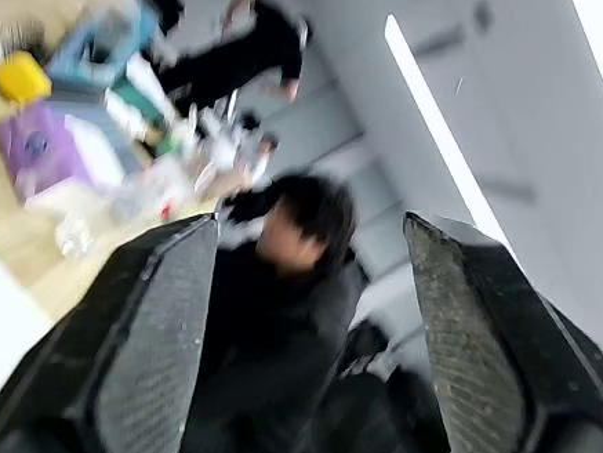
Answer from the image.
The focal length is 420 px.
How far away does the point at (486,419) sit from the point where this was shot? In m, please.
Approximately 0.065 metres
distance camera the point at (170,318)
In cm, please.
Approximately 7.5 centimetres
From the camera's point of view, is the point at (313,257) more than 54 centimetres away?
Yep
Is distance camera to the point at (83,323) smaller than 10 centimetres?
Yep
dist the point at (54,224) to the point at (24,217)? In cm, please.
Approximately 4.4 centimetres
